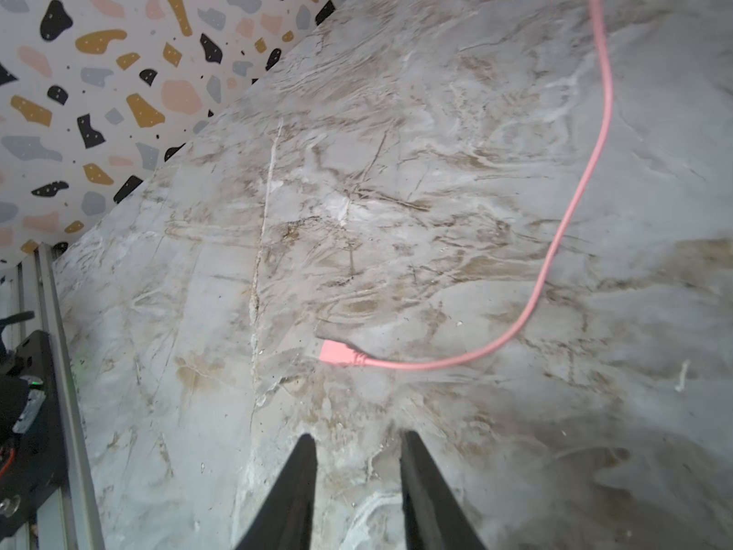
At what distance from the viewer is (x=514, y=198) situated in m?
0.245

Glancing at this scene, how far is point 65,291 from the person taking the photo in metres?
0.391

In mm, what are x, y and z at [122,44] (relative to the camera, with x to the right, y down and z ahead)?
(-367, -324, 449)

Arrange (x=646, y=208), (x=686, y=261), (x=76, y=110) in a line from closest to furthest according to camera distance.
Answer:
(x=686, y=261)
(x=646, y=208)
(x=76, y=110)

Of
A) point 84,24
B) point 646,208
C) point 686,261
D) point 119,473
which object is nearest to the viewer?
point 686,261

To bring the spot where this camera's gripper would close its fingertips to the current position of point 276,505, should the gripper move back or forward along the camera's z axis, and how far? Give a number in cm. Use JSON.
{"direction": "back", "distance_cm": 2.8}

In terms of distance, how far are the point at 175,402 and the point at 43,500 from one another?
0.125 meters

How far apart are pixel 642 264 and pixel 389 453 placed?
0.187 meters

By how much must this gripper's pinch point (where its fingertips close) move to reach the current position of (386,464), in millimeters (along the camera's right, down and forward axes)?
(15, 54, 87)

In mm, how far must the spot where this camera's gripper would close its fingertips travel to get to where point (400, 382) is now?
112

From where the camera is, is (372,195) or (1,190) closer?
(372,195)

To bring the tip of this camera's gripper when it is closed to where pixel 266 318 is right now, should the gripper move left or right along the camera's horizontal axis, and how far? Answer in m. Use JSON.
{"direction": "left", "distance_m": 0.083}

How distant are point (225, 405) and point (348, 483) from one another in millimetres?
113

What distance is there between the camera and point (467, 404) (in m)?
0.184

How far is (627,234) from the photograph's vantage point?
204 mm

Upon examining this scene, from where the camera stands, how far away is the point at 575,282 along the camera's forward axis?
0.654 feet

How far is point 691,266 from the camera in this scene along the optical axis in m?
0.184

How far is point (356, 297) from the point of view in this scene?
24.5 centimetres

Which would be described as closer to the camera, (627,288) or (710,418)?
(710,418)

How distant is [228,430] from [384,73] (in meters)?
0.413

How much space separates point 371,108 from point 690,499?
1.270 feet

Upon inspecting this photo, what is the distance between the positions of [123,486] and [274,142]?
1.194ft

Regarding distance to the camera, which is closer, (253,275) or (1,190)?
(253,275)

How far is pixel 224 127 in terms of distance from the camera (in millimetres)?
475

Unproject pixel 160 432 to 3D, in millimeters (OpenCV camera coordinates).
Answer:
(-163, 116, 240)

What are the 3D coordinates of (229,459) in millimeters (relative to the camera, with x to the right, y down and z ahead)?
(-96, 120, 213)

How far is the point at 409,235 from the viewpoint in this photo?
0.258 metres
